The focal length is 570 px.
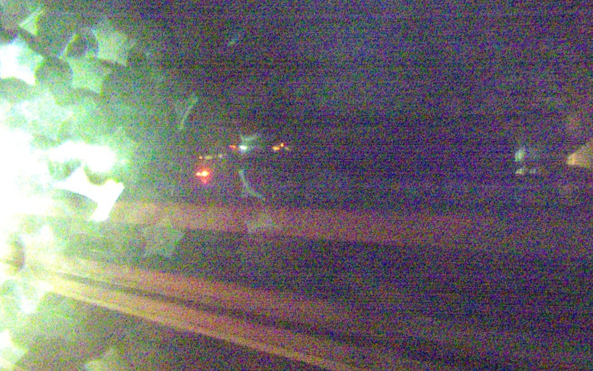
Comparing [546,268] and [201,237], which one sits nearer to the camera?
[546,268]

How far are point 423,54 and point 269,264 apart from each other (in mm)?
8572

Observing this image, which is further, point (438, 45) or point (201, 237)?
point (438, 45)

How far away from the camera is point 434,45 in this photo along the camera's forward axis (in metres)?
21.0

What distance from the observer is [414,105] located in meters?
21.9

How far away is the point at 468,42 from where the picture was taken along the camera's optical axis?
20.4 metres

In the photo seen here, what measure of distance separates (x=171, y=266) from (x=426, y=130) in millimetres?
11942

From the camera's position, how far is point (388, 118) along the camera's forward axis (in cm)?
2022

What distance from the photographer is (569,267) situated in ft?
7.83

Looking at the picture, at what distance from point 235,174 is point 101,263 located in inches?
605

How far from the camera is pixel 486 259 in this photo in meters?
2.58

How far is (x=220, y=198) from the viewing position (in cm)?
7175

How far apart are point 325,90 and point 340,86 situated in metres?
1.95

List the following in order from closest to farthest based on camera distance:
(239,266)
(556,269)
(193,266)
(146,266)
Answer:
(556,269) < (146,266) < (193,266) < (239,266)

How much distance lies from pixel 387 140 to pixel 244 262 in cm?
696

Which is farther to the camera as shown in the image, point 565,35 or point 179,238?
point 565,35

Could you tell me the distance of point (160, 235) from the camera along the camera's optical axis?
4206 mm

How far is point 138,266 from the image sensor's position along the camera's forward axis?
13.7 meters

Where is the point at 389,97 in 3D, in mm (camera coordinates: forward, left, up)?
(22210, -3577, 3328)

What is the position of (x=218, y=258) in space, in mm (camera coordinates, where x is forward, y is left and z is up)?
(15905, 2188, -1957)

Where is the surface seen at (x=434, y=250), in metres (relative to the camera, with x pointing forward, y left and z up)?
(2.74, -0.65, -0.30)

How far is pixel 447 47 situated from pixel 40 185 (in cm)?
4794

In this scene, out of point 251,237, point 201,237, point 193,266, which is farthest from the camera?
point 193,266
